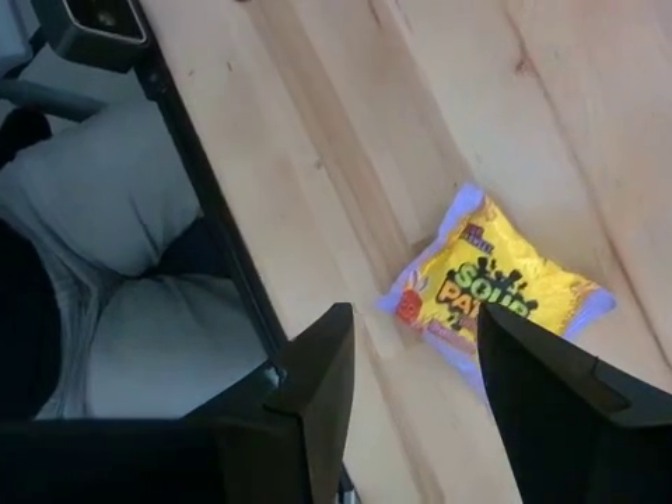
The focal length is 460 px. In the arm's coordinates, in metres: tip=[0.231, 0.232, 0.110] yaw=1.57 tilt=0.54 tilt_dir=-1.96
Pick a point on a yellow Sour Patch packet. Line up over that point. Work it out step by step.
Yellow Sour Patch packet: pixel (500, 286)
Spot straight below the gripper: (518, 264)
Gap right in the picture ≈ -0.007 m
Gap up in the picture ≈ -0.010 m
Picture right, in the arm's axes = (cos(yaw), sin(yaw)) = (cos(1.57), sin(1.57)) = (0.001, 1.000)
Picture up, in the arm's axes = (-sin(yaw), cos(yaw)) = (-1.000, 0.001)
Move = gap right × picture right + gap up × picture up = -0.007 × (0.001, 1.000) + (-0.010) × (-1.000, 0.001) = (0.010, -0.007) m
Goal = tip + move = (0.231, 0.232) + (0.010, -0.007) = (0.241, 0.225) m
Length of the move = √(0.010² + (-0.007)²) = 0.012 m
Lined up before the move (within 0.02 m)? 0.012 < 0.02, so yes
